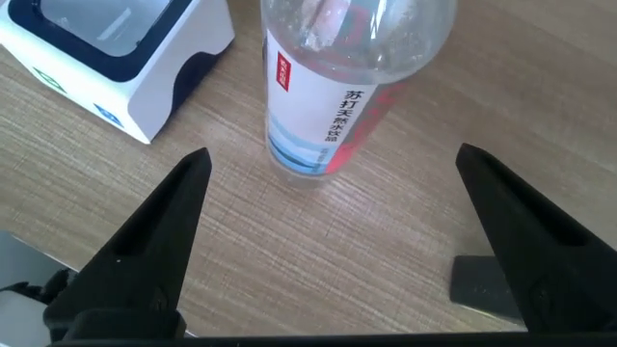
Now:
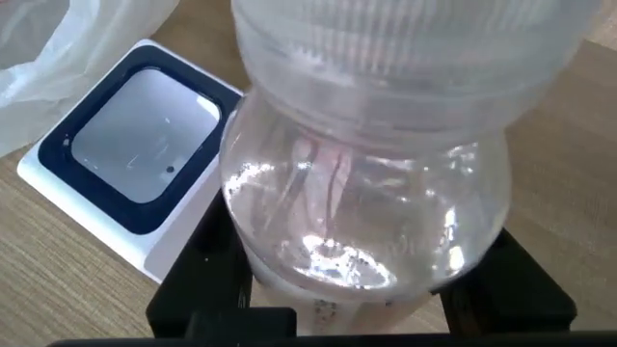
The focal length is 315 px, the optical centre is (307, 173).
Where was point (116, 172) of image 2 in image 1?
[89, 32]
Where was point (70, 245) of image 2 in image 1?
[53, 114]
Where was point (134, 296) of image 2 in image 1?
[120, 155]
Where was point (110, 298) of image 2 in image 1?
[99, 156]
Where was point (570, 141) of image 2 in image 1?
[503, 27]
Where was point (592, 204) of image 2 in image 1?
[512, 80]
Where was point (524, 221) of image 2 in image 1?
[456, 93]
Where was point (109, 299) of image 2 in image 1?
[98, 157]
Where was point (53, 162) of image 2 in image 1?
[26, 20]
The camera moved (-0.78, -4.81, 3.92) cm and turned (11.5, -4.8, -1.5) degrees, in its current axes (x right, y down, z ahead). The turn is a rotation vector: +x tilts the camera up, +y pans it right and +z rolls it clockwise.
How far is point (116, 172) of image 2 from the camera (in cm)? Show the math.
Same point in image 1: (89, 32)
Lens distortion: small
With the camera's turn undone = (89, 32) rotated by (-11.5, 4.8, 1.5) degrees = (141, 103)
Shift in y = 103 - 172 = -69 px
Pixels from centre = 103 - 173 = -70 px
Depth = (focal length · move down - pixels from centre · move ahead) / shift = (315 · (-4.81) - (-70) · 3.92) / (-69) = (-1515.15 - (-274.4)) / (-69) = -1240.75 / (-69) = 18.0 cm
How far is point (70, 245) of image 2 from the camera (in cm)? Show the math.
Same point in image 1: (53, 114)
Lens distortion: small
With the camera's turn undone = (53, 114) rotated by (-11.5, 4.8, 1.5) degrees = (99, 174)
Shift in y = 174 - 245 = -71 px
Pixels from centre = 174 - 173 = 1 px
Depth = (focal length · move down - pixels from centre · move ahead) / shift = (315 · (-4.81) - 1 · 3.92) / (-71) = (-1515.15 - 3.92) / (-71) = -1519.07 / (-71) = 21.4 cm
